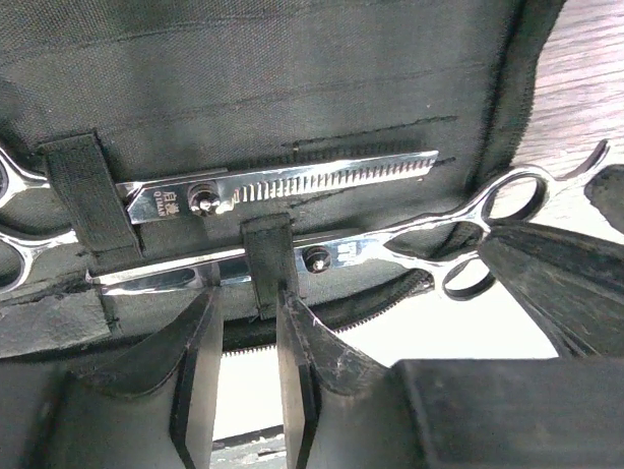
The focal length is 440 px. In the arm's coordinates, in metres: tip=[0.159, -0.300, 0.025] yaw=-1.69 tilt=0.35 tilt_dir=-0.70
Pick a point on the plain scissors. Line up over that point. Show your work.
Plain scissors: pixel (342, 248)
Spot straight below the gripper: (243, 291)
Gap right in the picture ≈ 0.032 m
Gap up in the picture ≈ 0.016 m
Picture right, in the arm's axes = (cos(yaw), sin(yaw)) = (cos(-1.69), sin(-1.69)) = (-0.119, -0.993)
Picture up, in the arm's axes = (-sin(yaw), cos(yaw)) = (0.993, -0.119)
Move = gap right × picture right + gap up × picture up = 0.032 × (-0.119, -0.993) + 0.016 × (0.993, -0.119) = (0.012, -0.034) m
Goal = tip + move = (0.159, -0.300) + (0.012, -0.034) = (0.171, -0.334) m
Distance to move = √(0.012² + (-0.034)²) = 0.036 m
Lined up to begin with (within 0.02 m)? 0.036 ≥ 0.02, so no
